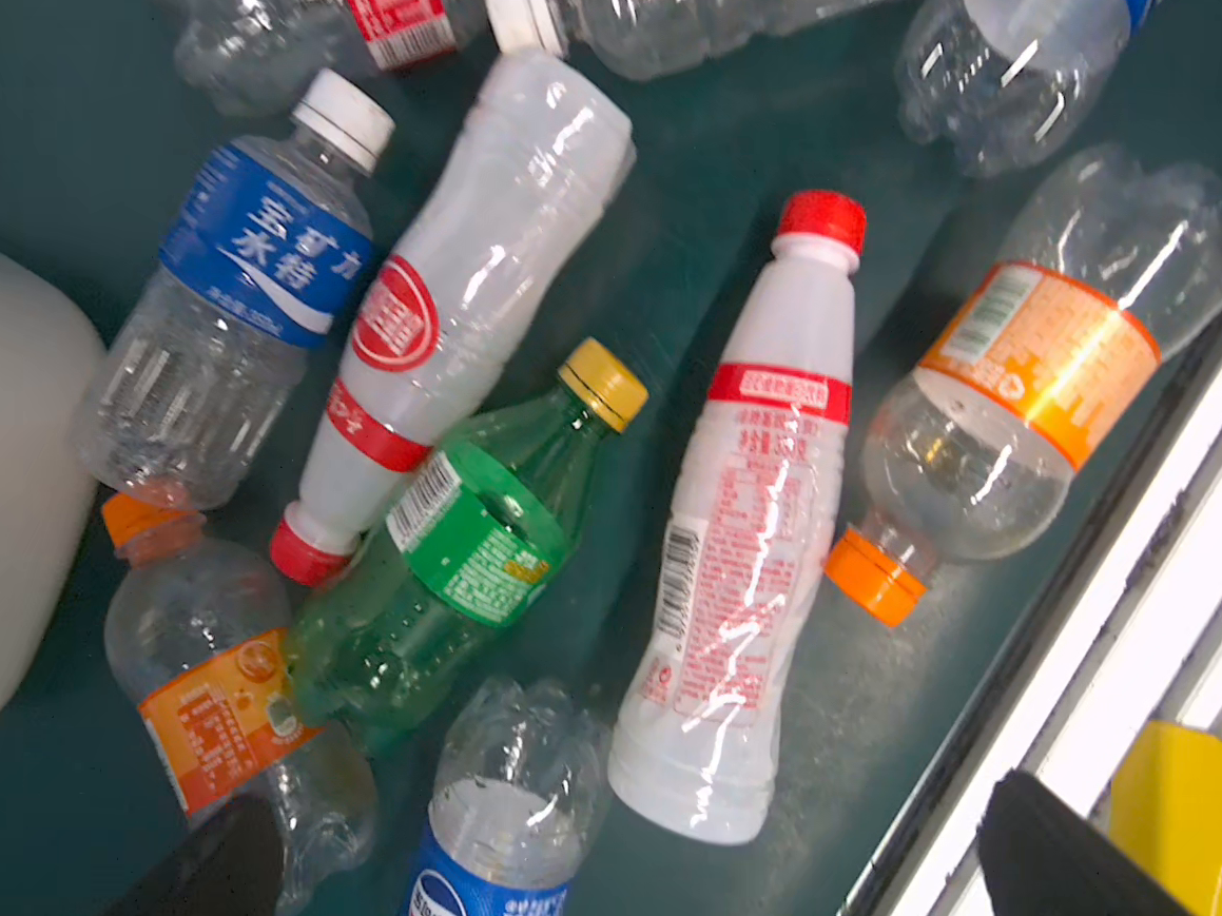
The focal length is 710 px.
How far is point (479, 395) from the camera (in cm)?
25.8
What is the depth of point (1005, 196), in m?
0.267
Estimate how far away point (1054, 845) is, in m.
0.077
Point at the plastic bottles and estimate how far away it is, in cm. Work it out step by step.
Location: (758, 505)
Edges: (672, 495), (833, 532)
Size in pixels = √((833 - 672)² + (532 - 495)²) = 165 px
Real size ≈ 5.4 cm
Depth = focal length · real size / size in pixels = 710 · 5.4 / 165 = 23.2 cm
